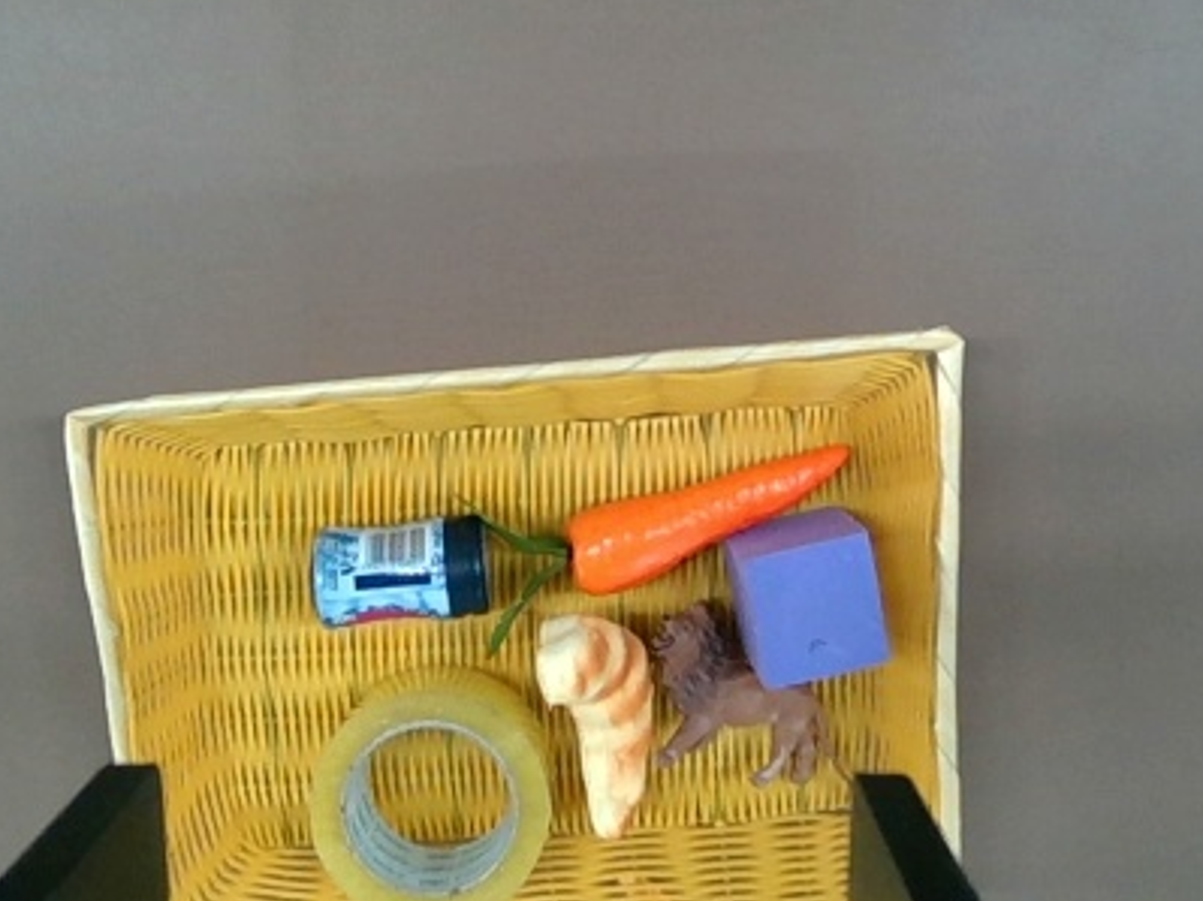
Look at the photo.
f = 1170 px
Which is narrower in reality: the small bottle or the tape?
small bottle
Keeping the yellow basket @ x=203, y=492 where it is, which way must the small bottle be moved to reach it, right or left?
left
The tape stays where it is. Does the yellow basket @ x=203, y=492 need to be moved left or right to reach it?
right
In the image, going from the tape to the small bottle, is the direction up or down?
up
